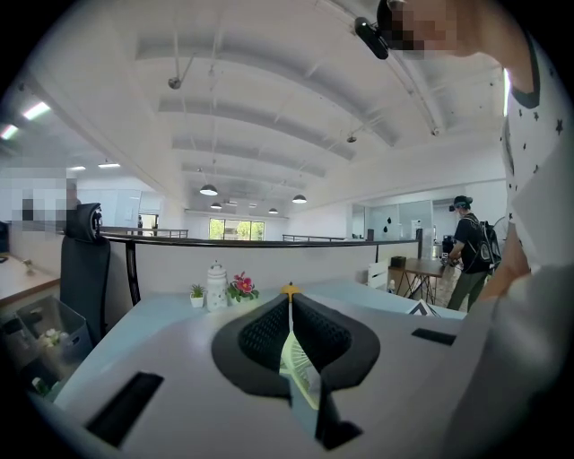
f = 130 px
Prompt: Which is at less depth: the surface at column 226, row 127 or the surface at column 286, row 148?
A) the surface at column 226, row 127 B) the surface at column 286, row 148
Response: A)

Prompt: quick q: the surface at column 245, row 276 farther from cam than the surface at column 347, row 146?
A) No B) Yes
Response: A)

Prompt: Can you tell how far the surface at column 178, row 159 is from the camera?
A) 3.57 m B) 5.69 m
Response: A)

Prompt: Compute the depth difference, the surface at column 371, row 237 minus the surface at column 302, row 123.
A) 0.75 m B) 0.38 m
Response: A)

